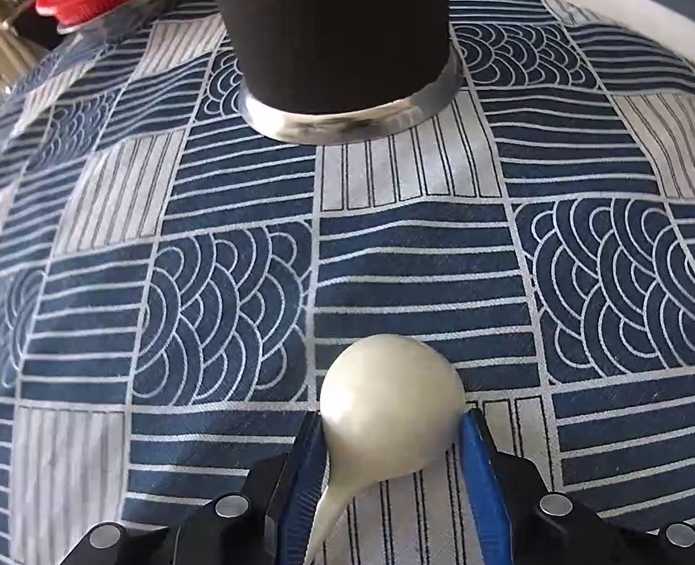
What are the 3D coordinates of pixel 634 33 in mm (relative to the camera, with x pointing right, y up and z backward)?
(182, 171, -207)

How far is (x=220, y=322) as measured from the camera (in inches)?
6.09

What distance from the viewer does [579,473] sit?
0.356 feet

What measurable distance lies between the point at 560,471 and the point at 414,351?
5.8 centimetres

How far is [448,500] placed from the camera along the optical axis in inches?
4.46

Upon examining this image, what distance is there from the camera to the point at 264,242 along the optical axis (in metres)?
0.168

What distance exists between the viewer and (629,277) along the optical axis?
13.6 cm

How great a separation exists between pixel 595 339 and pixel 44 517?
0.223 m

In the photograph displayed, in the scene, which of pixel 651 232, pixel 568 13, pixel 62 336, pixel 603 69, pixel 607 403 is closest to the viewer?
pixel 607 403

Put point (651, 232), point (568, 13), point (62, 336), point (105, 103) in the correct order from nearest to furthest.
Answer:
point (651, 232), point (62, 336), point (568, 13), point (105, 103)

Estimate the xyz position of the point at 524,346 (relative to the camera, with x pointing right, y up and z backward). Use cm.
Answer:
(5.7, -2.0, -13.1)

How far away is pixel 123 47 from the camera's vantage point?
0.927 ft

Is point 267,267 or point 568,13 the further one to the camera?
point 568,13

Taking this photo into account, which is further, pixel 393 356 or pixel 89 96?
pixel 89 96

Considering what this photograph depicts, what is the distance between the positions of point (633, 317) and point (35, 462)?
0.801ft

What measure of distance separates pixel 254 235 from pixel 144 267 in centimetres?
5.2

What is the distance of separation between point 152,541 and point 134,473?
0.240ft

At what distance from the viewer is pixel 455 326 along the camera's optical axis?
139mm

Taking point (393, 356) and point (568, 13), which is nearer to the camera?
point (393, 356)

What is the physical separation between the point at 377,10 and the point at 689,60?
0.224 meters

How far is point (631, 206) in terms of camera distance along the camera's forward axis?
0.486 feet

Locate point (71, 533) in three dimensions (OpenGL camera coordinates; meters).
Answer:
(-0.110, -0.093, -0.124)

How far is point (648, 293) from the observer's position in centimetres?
13.1
